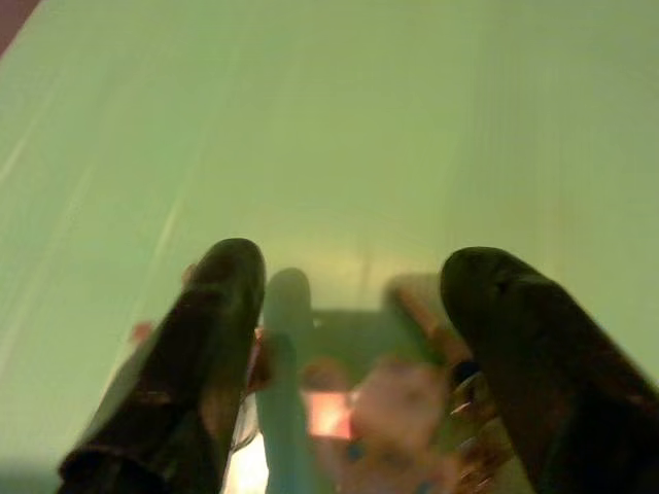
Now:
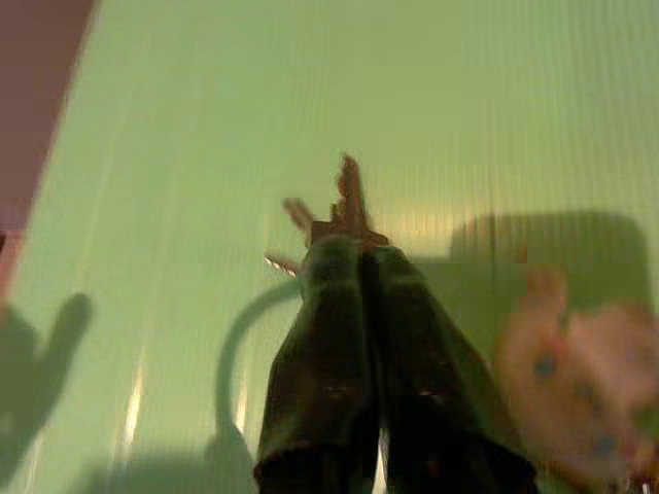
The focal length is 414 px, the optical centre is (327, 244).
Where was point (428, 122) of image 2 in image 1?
[303, 187]
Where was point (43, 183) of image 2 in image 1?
out of view
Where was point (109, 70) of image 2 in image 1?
[18, 63]
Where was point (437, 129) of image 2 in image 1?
[308, 194]
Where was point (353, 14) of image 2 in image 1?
[265, 73]
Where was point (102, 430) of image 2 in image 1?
out of view
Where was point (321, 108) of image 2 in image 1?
[213, 152]
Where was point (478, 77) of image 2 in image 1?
[354, 156]
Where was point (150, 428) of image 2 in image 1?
out of view
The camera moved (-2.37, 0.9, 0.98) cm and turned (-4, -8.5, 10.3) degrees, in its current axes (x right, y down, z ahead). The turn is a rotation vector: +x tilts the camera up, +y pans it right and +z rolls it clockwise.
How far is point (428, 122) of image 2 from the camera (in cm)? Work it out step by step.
In image 1: (303, 187)
Lens distortion: small
Without the rotation = (303, 187) rotated by (4, 8.5, -10.3) degrees = (352, 157)
Shift in x = 352 - 428 = -76 px
Pixels from centre = 352 - 327 = 25 px
Depth = (focal length * move right - pixels from centre * move ahead) / shift = (414 * (-2.37) - 25 * 0.98) / (-76) = (-981.18 - 24.5) / (-76) = -1005.68 / (-76) = 13.2 cm
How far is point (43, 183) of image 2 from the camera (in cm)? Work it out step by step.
In image 1: out of view, so can't triangulate
Depth by eye ~ 18.2 cm
